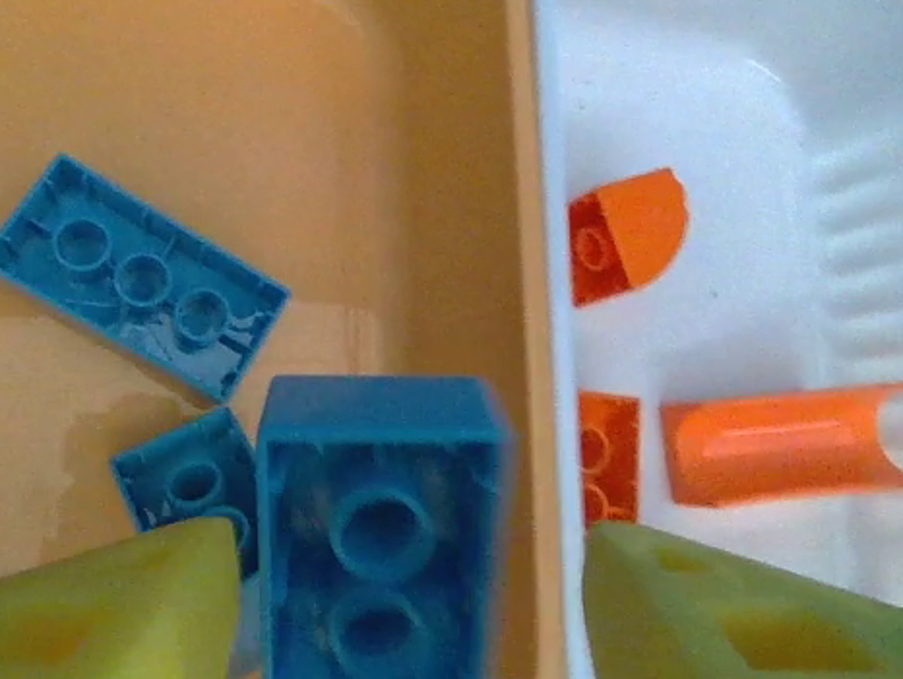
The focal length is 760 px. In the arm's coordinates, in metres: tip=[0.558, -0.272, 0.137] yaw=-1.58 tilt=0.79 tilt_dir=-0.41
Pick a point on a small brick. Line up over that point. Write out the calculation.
Small brick: pixel (183, 474)
Spot straight below the gripper: (409, 559)
Gap right in the picture ≈ -0.020 m
Gap up in the picture ≈ 0.009 m
Picture right, in the arm's axes = (cos(yaw), sin(yaw)) = (cos(-1.58), sin(-1.58)) = (-0.009, -1.000)
Picture up, in the arm's axes = (-sin(yaw), cos(yaw)) = (1.000, -0.009)
Move = gap right × picture right + gap up × picture up = -0.020 × (-0.009, -1.000) + 0.009 × (1.000, -0.009) = (0.009, 0.020) m
Goal = tip + move = (0.558, -0.272) + (0.009, 0.020) = (0.567, -0.252) m
Distance to move = √(0.009² + 0.020²) = 0.022 m
Lined up already (within 0.02 m)? 0.022 ≥ 0.02, so no
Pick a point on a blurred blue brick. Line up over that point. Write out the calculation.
Blurred blue brick: pixel (371, 458)
Spot straight below the gripper: (409, 559)
Gap right in the picture ≈ -0.008 m
Gap up in the picture ≈ 0.012 m
Picture right, in the arm's axes = (cos(yaw), sin(yaw)) = (cos(-1.58), sin(-1.58)) = (-0.009, -1.000)
Picture up, in the arm's axes = (-sin(yaw), cos(yaw)) = (1.000, -0.009)
Move = gap right × picture right + gap up × picture up = -0.008 × (-0.009, -1.000) + 0.012 × (1.000, -0.009) = (0.012, 0.008) m
Goal = tip + move = (0.558, -0.272) + (0.012, 0.008) = (0.570, -0.264) m
Distance to move = √(0.012² + 0.008²) = 0.014 m
Lined up already (within 0.02 m)? 0.014 < 0.02, so yes
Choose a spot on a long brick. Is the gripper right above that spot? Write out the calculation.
Long brick: pixel (138, 278)
Spot straight below the gripper: (409, 559)
Gap right in the picture ≈ -0.034 m
Gap up in the picture ≈ 0.055 m
Picture right, in the arm's axes = (cos(yaw), sin(yaw)) = (cos(-1.58), sin(-1.58)) = (-0.009, -1.000)
Picture up, in the arm's axes = (-sin(yaw), cos(yaw)) = (1.000, -0.009)
Move = gap right × picture right + gap up × picture up = -0.034 × (-0.009, -1.000) + 0.055 × (1.000, -0.009) = (0.055, 0.034) m
Goal = tip + move = (0.558, -0.272) + (0.055, 0.034) = (0.613, -0.238) m
Distance to move = √(0.055² + 0.034²) = 0.065 m
Lined up (within 0.02 m)? 0.065 ≥ 0.02, so no
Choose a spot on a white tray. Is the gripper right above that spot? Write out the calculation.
White tray: pixel (867, 109)
Spot straight below the gripper: (409, 559)
Gap right in the picture ≈ 0.203 m
Gap up in the picture ≈ 0.133 m
Picture right, in the arm's axes = (cos(yaw), sin(yaw)) = (cos(-1.58), sin(-1.58)) = (-0.009, -1.000)
Picture up, in the arm's axes = (-sin(yaw), cos(yaw)) = (1.000, -0.009)
Move = gap right × picture right + gap up × picture up = 0.203 × (-0.009, -1.000) + 0.133 × (1.000, -0.009) = (0.131, -0.204) m
Goal = tip + move = (0.558, -0.272) + (0.131, -0.204) = (0.689, -0.476) m
Distance to move = √(0.131² + (-0.204)²) = 0.242 m
Lined up (within 0.02 m)? 0.242 ≥ 0.02, so no
